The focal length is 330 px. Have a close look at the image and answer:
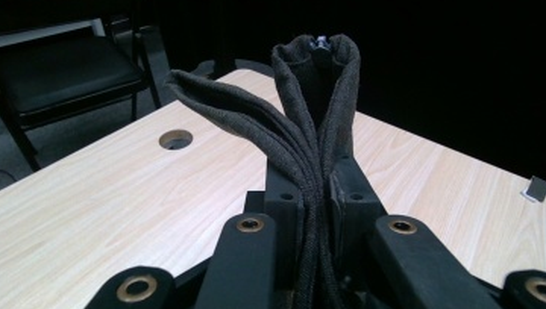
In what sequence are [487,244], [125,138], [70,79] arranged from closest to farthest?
1. [487,244]
2. [125,138]
3. [70,79]

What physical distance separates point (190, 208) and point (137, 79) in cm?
83.8

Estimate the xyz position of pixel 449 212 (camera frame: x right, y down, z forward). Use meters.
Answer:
(0.218, 0.072, 0.398)

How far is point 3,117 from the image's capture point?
947 millimetres

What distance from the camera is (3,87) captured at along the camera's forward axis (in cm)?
98.6

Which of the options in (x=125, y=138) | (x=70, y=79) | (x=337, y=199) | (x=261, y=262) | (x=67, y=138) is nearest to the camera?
(x=261, y=262)

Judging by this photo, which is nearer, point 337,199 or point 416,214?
point 337,199

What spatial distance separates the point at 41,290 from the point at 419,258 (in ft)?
1.198

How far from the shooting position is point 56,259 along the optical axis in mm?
334

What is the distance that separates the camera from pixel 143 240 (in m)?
0.355

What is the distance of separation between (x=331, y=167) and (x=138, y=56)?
1.203m

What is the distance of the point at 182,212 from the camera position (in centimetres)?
38.5

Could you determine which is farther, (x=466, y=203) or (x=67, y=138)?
(x=67, y=138)

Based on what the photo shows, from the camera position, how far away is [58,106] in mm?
973

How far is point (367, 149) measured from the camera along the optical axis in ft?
1.597

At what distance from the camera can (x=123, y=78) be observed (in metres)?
1.065

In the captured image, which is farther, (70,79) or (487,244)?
(70,79)

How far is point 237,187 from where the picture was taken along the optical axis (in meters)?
0.420

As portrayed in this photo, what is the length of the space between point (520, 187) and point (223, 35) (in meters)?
1.384

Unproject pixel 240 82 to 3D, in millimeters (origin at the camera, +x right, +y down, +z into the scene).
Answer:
(-62, -137, 628)

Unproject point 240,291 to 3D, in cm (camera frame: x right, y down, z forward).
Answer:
(-0.5, 2.2, 5.3)

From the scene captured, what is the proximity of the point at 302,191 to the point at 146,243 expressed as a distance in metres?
0.312

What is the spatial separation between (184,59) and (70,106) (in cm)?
69.7
